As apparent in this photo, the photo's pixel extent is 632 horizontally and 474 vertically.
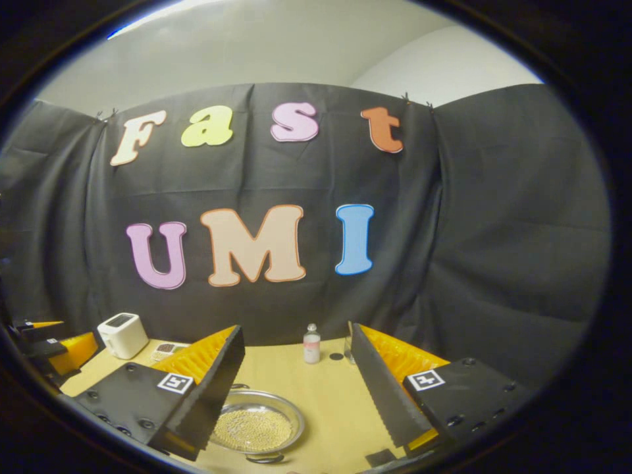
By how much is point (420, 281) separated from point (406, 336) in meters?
0.345

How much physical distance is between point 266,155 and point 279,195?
0.196 metres

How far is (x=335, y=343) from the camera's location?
2.673ft

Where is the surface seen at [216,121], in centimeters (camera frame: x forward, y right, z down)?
(69.0, -40.2, -55.9)

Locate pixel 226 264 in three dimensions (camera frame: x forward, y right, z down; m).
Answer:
(0.729, -0.331, 0.115)

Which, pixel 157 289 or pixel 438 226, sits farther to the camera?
pixel 438 226

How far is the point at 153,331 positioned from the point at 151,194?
0.699 metres

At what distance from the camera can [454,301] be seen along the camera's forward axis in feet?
2.488

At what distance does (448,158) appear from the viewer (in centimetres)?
87.2

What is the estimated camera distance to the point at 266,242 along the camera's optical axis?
76.2cm

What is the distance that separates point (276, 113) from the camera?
0.758 m

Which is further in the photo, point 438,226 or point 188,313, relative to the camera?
point 438,226

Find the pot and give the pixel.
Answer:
(256,428)

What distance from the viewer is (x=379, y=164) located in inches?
33.86

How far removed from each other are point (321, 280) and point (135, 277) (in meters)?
0.811

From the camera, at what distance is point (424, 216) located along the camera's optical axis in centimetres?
92.4

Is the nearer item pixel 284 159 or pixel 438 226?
pixel 284 159

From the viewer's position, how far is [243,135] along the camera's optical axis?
2.363 ft

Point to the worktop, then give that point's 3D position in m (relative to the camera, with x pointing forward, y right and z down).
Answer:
(330,401), at (0.438, 0.057, 0.544)
